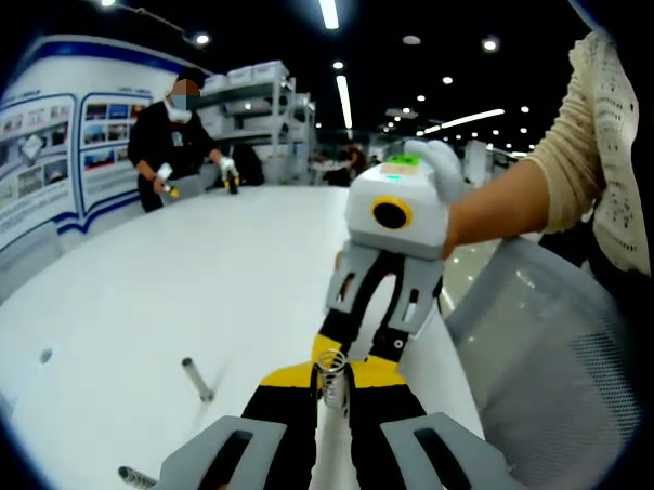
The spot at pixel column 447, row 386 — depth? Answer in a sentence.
From the lens, the spot at pixel column 447, row 386 is about 18.9 cm away.
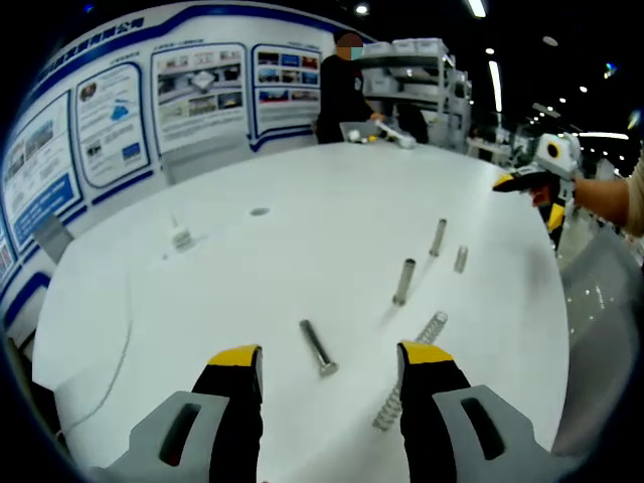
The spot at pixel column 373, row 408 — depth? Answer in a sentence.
From the lens, the spot at pixel column 373, row 408 is about 13.3 cm away.
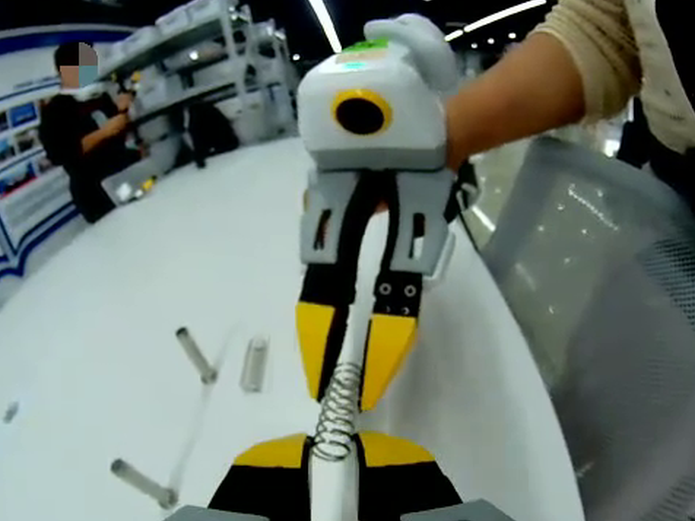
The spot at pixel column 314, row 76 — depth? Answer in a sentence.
From the lens, the spot at pixel column 314, row 76 is about 12.5 cm away.
